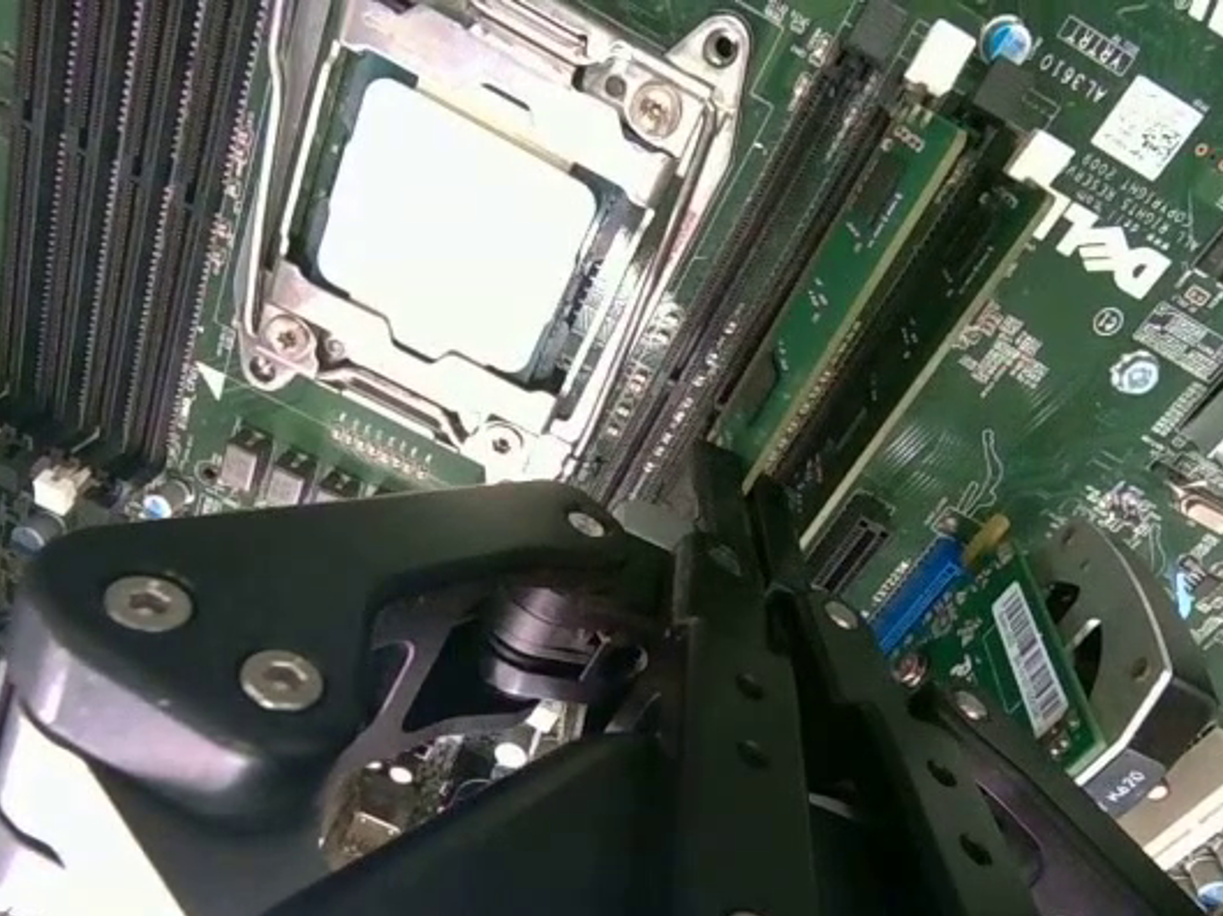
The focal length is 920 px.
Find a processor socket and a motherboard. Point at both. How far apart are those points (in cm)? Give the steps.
Processor socket: at (509, 167), depth: about 15.5 cm
Motherboard: at (1027, 283), depth: about 16.2 cm
Gap in the image plane: about 9.3 cm
Depth gap = 16.2 - 15.5 = 0.7 cm
Straight-line distance = sqrt(gap in the image plane^2 + depth gap^2) = sqrt(9.3^2 + 0.7^2) = 9.3 cm
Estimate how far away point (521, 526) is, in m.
0.113
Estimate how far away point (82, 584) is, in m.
0.072
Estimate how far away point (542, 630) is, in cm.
11.3
